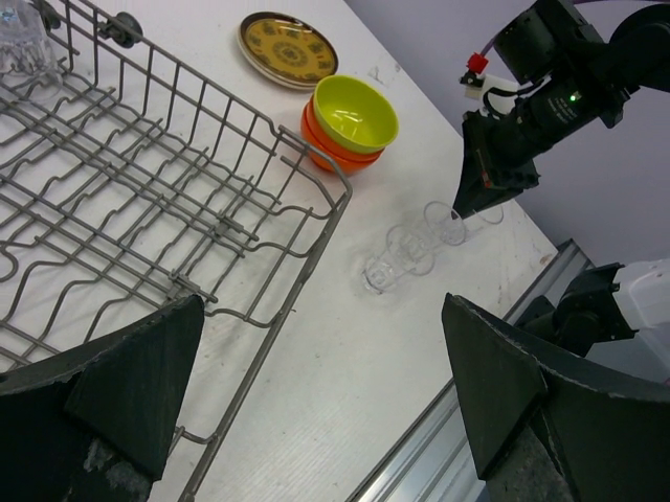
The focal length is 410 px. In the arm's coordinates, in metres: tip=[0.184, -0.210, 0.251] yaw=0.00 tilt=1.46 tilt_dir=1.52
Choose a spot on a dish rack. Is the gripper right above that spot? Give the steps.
Dish rack: pixel (152, 190)
Spot straight below the gripper: (217, 421)
Gap right in the image ≈ -0.091 m
Gap up in the image ≈ 0.222 m
Image right, in the arm's axes = (cos(yaw), sin(yaw)) = (cos(0.00), sin(0.00)) = (1.000, 0.000)
Image up, in the arm's axes = (-sin(yaw), cos(yaw)) = (0.000, 1.000)
Move = gap right × image right + gap up × image up = -0.091 × (1.000, 0.000) + 0.222 × (0.000, 1.000) = (-0.091, 0.222) m
Goal = tip + move = (0.184, -0.210) + (-0.091, 0.222) = (0.093, 0.012) m
Distance to move = √((-0.091)² + 0.222²) = 0.240 m
Lined up (within 0.02 m)? 0.240 ≥ 0.02, so no
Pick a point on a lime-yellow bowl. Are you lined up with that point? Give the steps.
Lime-yellow bowl: pixel (357, 117)
Spot straight below the gripper: (217, 421)
Gap right in the image ≈ 0.119 m
Gap up in the image ≈ 0.394 m
Image right, in the arm's axes = (cos(yaw), sin(yaw)) = (cos(0.00), sin(0.00)) = (1.000, 0.000)
Image up, in the arm's axes = (-sin(yaw), cos(yaw)) = (0.000, 1.000)
Move = gap right × image right + gap up × image up = 0.119 × (1.000, 0.000) + 0.394 × (0.000, 1.000) = (0.119, 0.394) m
Goal = tip + move = (0.184, -0.210) + (0.119, 0.394) = (0.303, 0.184) m
Distance to move = √(0.119² + 0.394²) = 0.412 m
Lined up (within 0.02 m)? 0.412 ≥ 0.02, so no
